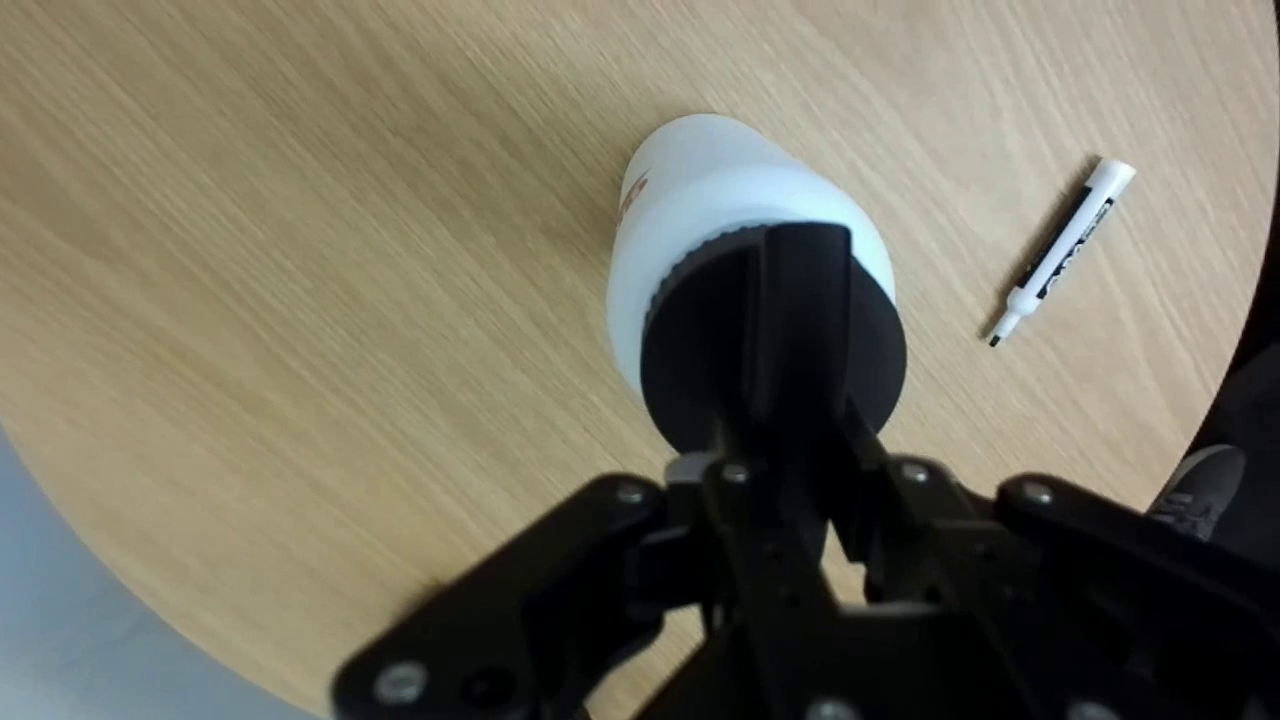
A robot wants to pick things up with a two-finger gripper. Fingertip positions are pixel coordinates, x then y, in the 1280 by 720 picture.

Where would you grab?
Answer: [[1022, 243], [1071, 268]]

